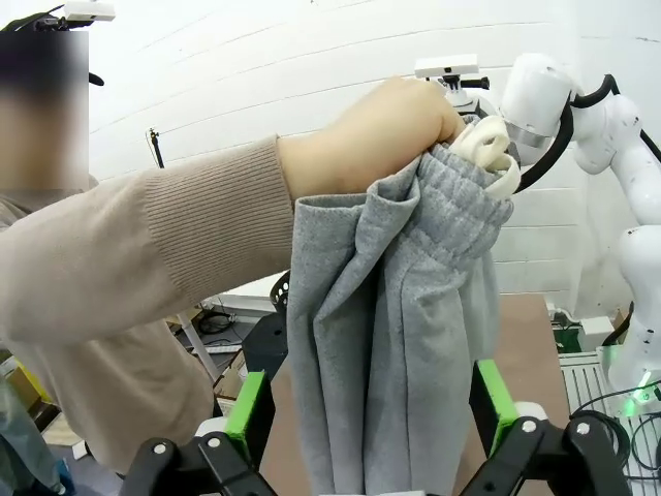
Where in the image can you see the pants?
[392, 342]

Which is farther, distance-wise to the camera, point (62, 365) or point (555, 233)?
point (555, 233)

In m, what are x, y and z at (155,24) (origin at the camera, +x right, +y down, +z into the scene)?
(-1.022, -1.347, 1.747)

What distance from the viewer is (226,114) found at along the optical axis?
1.882 meters

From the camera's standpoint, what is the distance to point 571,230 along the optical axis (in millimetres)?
1525

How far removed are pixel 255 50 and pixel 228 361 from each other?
1.808 metres

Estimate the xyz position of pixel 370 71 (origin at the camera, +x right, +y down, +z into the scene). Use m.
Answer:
(0.195, -0.846, 1.604)

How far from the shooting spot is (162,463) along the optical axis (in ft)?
0.265

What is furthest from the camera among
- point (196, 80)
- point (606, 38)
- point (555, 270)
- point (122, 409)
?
point (196, 80)

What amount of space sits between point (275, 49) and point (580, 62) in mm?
1484

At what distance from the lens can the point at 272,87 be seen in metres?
1.756

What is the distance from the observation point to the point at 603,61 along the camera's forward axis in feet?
3.985

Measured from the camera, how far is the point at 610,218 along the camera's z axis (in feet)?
4.691

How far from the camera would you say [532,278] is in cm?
169.6

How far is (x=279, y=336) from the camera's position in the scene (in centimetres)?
138.5

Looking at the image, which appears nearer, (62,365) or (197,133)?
(62,365)

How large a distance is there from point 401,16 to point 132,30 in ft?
5.284

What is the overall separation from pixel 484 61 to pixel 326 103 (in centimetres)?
78.4
